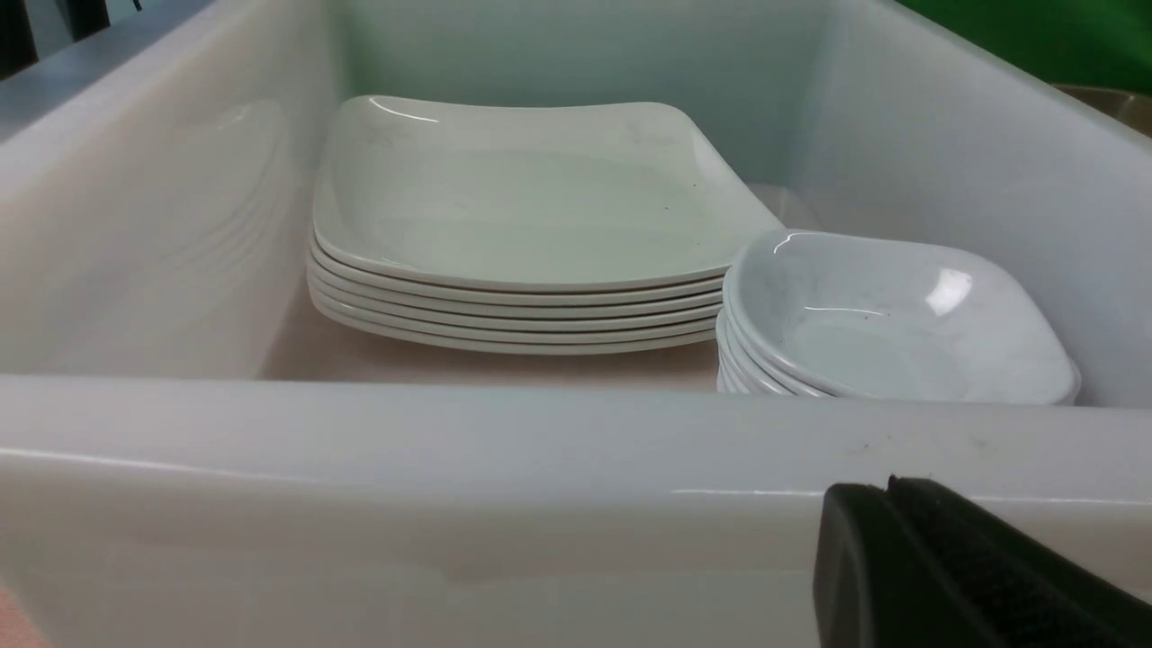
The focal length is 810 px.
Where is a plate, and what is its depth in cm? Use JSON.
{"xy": [581, 199], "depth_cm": 47.1}
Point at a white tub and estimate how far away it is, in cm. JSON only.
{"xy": [661, 509], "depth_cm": 13.2}
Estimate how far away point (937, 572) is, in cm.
9.3
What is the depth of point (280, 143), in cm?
39.5
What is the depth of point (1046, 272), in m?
0.327
